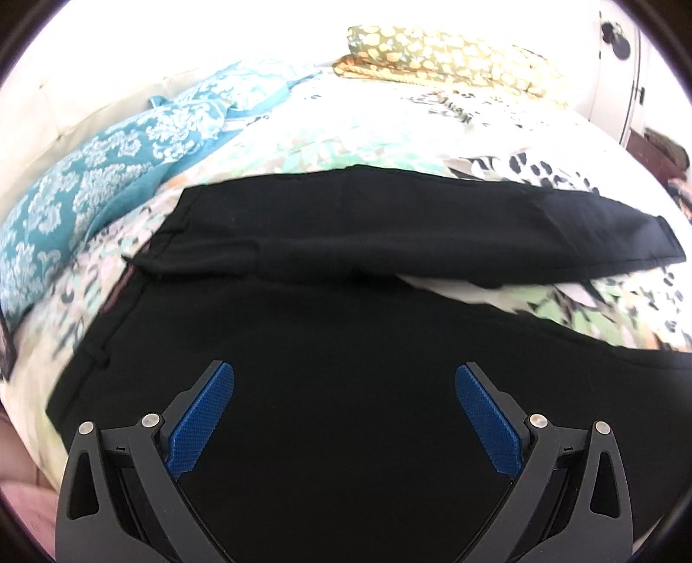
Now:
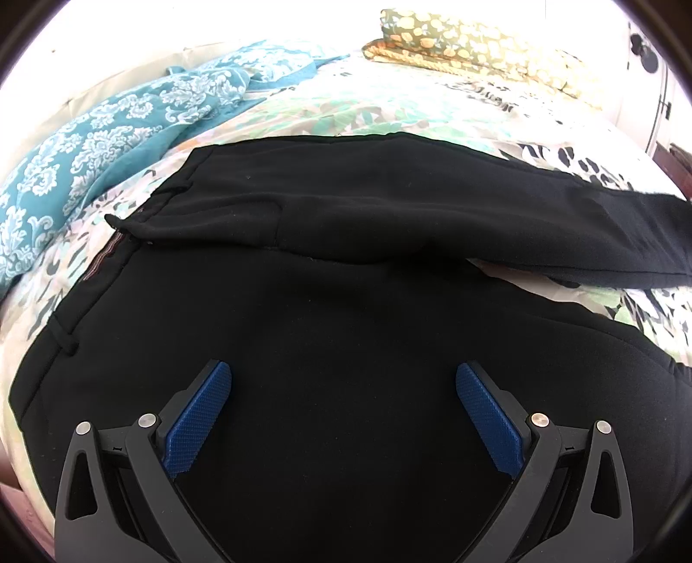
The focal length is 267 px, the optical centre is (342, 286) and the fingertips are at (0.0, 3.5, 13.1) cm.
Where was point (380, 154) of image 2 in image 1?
[340, 188]
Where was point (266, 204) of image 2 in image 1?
[250, 248]
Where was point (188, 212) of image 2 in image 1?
[188, 251]
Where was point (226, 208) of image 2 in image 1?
[218, 248]
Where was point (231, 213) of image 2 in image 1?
[222, 252]
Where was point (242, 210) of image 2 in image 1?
[230, 249]
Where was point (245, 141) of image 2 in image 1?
[227, 181]
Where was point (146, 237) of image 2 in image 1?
[157, 272]
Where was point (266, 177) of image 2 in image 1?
[247, 217]
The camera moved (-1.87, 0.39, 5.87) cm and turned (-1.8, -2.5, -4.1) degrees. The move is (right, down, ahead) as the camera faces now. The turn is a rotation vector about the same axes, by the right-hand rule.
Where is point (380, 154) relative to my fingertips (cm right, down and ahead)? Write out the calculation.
Same point in image 1: (340, 188)
Lens distortion: too large to triangulate
Estimated depth: about 21.6 cm
Right of the camera: about 3.4 cm
Down from the camera: about -11.7 cm
From the fingertips = (right, down, depth) - fingertips = (3.4, -11.7, 21.6) - (0.0, 3.5, 13.1) = (3.4, -15.2, 8.5) cm
Between the fingers? no
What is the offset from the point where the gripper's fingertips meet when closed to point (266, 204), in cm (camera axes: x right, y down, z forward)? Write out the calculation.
Same point in image 1: (250, 248)
Lens distortion: small
Without the rotation = (250, 248) rotated by (1.8, 2.5, 4.1) degrees = (266, 234)
Disparity in y = 234 - 204 = 30 px
Pixels from centre = 234 - 286 = -52 px
Depth = (focal length * move down - pixels from centre * move ahead) / disparity = (267 * 0.39 - (-52) * 5.87) / 30 = (104.13 - (-305.24)) / 30 = 409.37 / 30 = 13.6 cm
Right of the camera: about -4.1 cm
Down from the camera: about -4.4 cm
From the fingertips = (right, down, depth) - fingertips = (-4.1, -4.4, 13.6) - (0.0, 3.5, 13.1) = (-4.1, -7.9, 0.5) cm
Between the fingers? no
